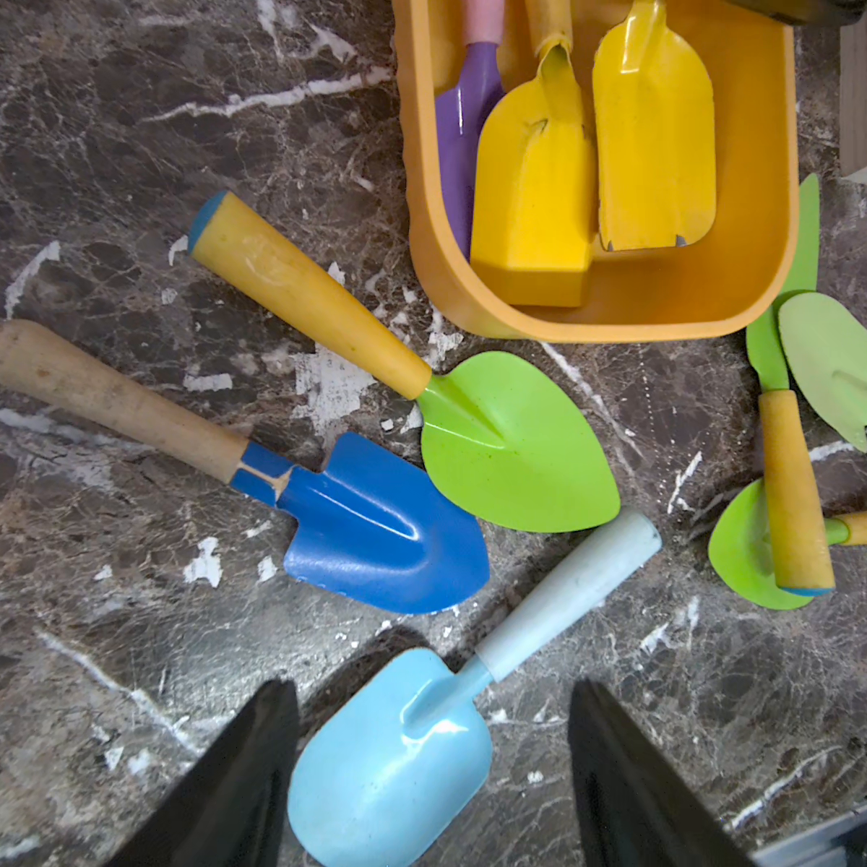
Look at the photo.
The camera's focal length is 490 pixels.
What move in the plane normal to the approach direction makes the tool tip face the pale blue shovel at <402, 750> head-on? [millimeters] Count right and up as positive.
-14, -132
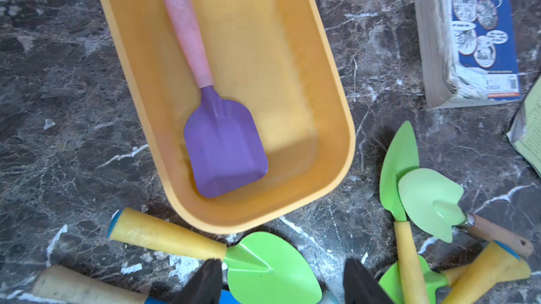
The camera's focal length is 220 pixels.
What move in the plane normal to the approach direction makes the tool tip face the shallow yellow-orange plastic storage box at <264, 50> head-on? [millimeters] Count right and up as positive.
-21, +64
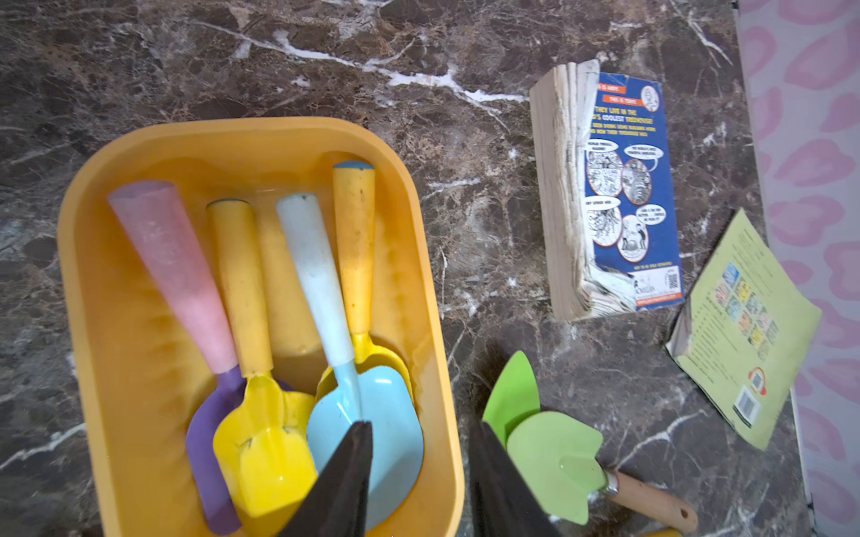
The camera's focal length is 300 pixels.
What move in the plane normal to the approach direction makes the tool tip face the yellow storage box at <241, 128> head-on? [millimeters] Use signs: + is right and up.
-90, +78
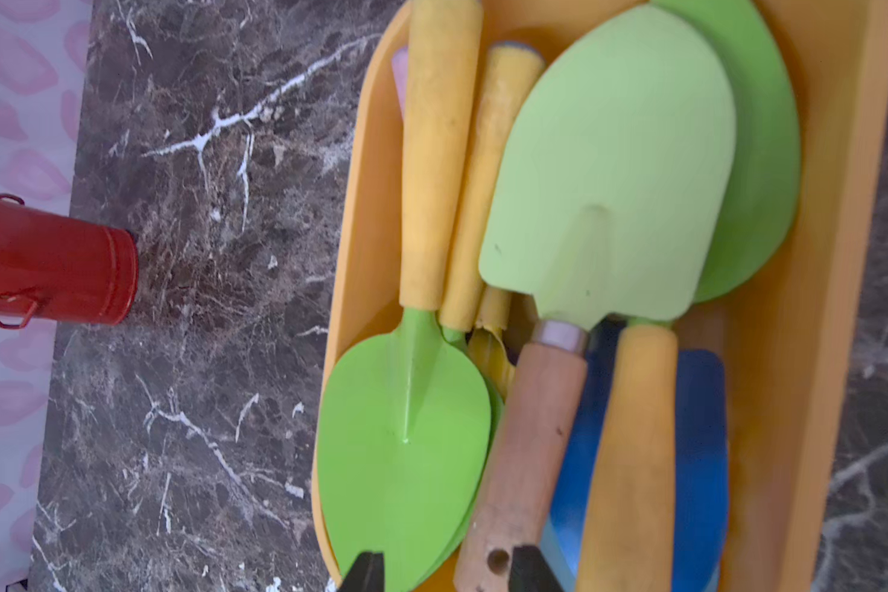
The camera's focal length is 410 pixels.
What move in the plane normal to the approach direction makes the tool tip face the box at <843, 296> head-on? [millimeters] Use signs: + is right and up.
+95, +54
